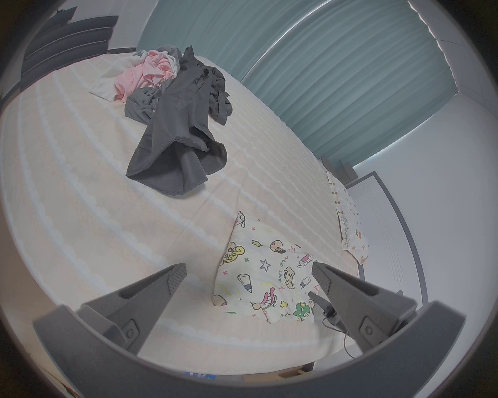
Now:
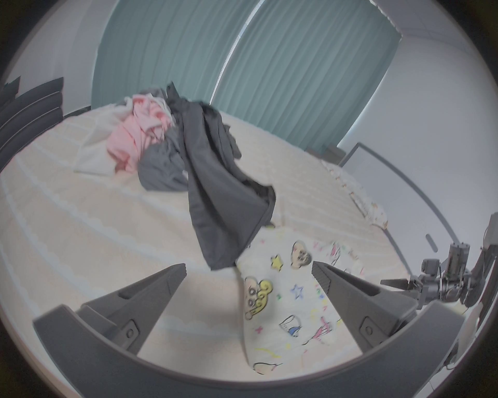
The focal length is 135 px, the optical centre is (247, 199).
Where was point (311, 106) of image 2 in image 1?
[341, 117]
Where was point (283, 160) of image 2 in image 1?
[277, 147]
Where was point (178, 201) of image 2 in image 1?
[139, 128]
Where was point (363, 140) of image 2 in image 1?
[379, 172]
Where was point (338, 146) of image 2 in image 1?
[354, 168]
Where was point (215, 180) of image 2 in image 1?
[161, 116]
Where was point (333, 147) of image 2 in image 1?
[348, 166]
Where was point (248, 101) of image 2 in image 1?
[280, 89]
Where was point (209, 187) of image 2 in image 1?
[155, 120]
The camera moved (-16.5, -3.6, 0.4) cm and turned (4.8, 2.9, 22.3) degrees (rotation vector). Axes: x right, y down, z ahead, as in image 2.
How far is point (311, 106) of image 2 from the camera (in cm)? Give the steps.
Same point in image 1: (341, 117)
Lens distortion: too large to triangulate
Depth by eye ≈ 125.8 cm
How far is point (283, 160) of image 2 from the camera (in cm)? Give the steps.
Same point in image 1: (277, 147)
Lens distortion: small
Corrected for the turn = (277, 147) rotated by (-4.8, -2.9, -22.3) degrees = (250, 154)
Disparity in x = 250 − 283 = -33 px
Pixels from centre = 250 − 247 = 3 px
Depth = (focal length × move right − pixels from centre × move ahead) ÷ disparity = (135 × (-16.5) − 3 × 0.4) ÷ (-33) = (-2227.5 − 1.2) ÷ (-33) = -2228.7 ÷ (-33) = 67.5 cm
